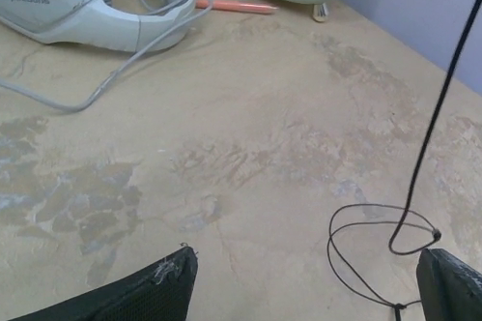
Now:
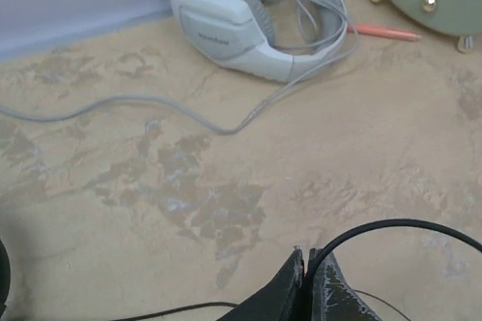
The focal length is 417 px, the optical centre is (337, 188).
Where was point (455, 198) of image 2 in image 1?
[352, 147]
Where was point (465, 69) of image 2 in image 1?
[326, 35]
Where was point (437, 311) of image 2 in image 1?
[368, 256]
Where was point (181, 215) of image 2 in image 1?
[18, 211]
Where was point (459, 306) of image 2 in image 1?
[388, 245]
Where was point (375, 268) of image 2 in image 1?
[289, 226]
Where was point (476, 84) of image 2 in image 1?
[341, 48]
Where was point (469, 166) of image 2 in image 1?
[357, 117]
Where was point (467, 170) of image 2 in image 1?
[355, 121]
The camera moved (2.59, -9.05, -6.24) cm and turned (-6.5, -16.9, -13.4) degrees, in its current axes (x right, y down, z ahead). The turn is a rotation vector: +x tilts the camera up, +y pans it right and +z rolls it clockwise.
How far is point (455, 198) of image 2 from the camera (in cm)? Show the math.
In image 1: (352, 147)
Lens distortion: small
Without the rotation = (352, 147) rotated by (6.5, 16.9, 13.4) degrees = (497, 115)
Shift in y = 115 - 198 = -83 px
Pixels from centre = 115 - 188 = -73 px
Depth = (focal length × move down - pixels from centre × move ahead) / shift = (417 × (-9.05) - (-73) × (-6.24)) / (-83) = (-3773.85 - 455.52) / (-83) = -4229.37 / (-83) = 51.0 cm
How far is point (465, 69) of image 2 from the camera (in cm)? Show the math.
In image 1: (326, 35)
Lens distortion: small
Without the rotation = (326, 35) rotated by (6.5, 16.9, 13.4) degrees = (500, -14)
Shift in y = -14 - 69 = -83 px
Pixels from centre = -14 - 188 = -202 px
Depth = (focal length × move down - pixels from centre × move ahead) / shift = (417 × (-9.05) - (-202) × (-6.24)) / (-83) = (-3773.85 - 1260.48) / (-83) = -5034.33 / (-83) = 60.7 cm
